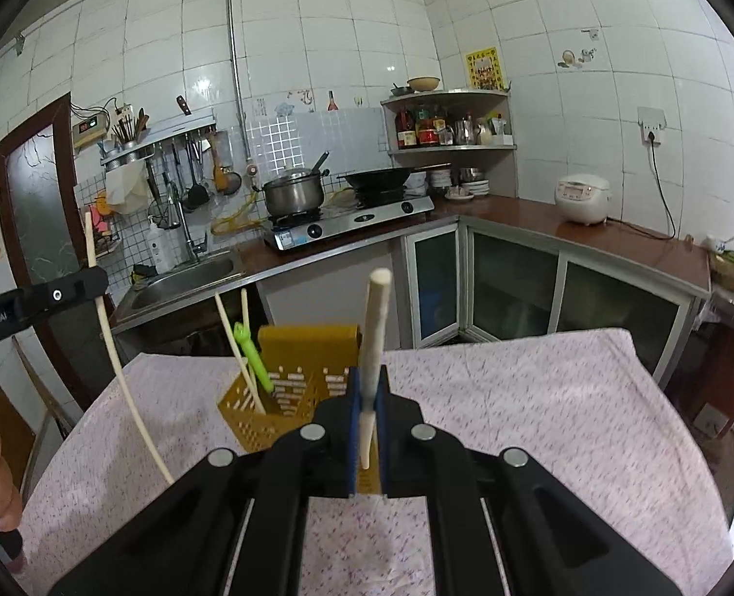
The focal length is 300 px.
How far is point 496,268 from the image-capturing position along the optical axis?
4.100 feet

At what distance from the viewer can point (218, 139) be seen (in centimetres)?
113.6

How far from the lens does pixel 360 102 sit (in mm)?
1443

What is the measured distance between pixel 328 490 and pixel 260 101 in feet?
5.29

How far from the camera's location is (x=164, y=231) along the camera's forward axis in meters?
1.17

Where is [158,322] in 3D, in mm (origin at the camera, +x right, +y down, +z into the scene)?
(-736, 87, 869)

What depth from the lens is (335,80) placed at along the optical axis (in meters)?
1.33

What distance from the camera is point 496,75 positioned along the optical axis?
1.26 meters

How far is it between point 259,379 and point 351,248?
0.81m

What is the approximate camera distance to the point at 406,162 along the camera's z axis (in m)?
1.67

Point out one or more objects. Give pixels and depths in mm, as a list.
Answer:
- green utensil (253, 356): 293 mm
- pink patterned cloth (534, 414): 323 mm
- rice cooker (583, 198): 888 mm
- sink (184, 280): 1015 mm
- gas stove (350, 222): 1117 mm
- yellow perforated utensil holder (311, 366): 299 mm

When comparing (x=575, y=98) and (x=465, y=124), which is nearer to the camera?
(x=575, y=98)

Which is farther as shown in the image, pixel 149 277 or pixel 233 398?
pixel 149 277

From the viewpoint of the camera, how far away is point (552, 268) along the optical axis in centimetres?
95.5

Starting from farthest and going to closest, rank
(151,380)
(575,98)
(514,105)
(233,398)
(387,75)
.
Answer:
(387,75), (514,105), (575,98), (151,380), (233,398)

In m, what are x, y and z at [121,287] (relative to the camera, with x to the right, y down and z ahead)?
(-1.255, -0.050, 1.153)

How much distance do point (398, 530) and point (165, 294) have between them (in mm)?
1066

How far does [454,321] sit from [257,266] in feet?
3.39
